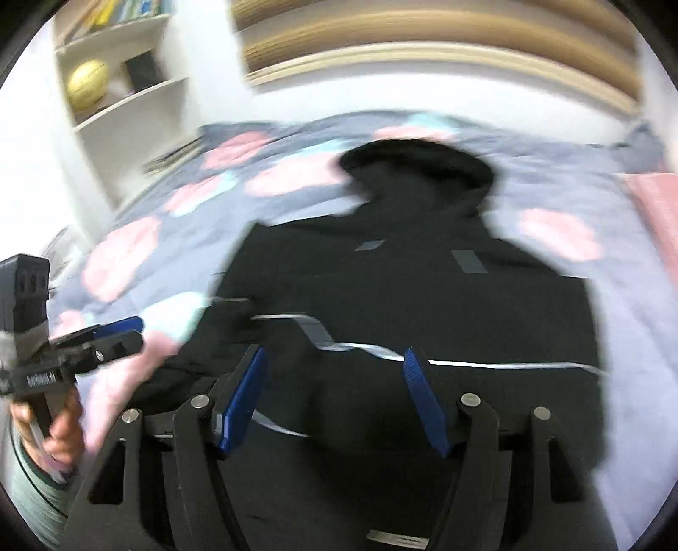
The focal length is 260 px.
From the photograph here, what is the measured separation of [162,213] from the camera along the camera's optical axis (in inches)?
23.06

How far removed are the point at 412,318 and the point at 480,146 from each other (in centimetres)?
52.6

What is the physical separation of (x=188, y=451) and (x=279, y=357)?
19.6 cm

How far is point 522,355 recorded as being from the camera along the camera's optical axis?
0.20 m

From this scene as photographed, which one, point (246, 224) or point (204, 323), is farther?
point (246, 224)

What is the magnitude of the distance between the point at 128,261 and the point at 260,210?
35.4 cm

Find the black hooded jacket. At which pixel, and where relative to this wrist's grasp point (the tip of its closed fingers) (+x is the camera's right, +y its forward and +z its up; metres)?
[407, 276], offset (0.080, 0.164, 0.044)

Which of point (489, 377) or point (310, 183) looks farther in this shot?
point (310, 183)

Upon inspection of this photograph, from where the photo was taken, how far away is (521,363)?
0.629 feet

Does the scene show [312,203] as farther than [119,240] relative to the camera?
No

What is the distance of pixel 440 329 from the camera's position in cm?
24.2

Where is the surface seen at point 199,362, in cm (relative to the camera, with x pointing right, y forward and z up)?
(-15.2, 25.1, -8.8)

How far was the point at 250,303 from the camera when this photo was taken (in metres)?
0.30

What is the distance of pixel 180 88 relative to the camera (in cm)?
72.4

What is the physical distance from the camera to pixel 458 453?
60 millimetres

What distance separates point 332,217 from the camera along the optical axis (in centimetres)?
36.0

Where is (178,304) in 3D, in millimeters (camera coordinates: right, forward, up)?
(-242, 344, -34)

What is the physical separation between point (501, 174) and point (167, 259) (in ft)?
2.29
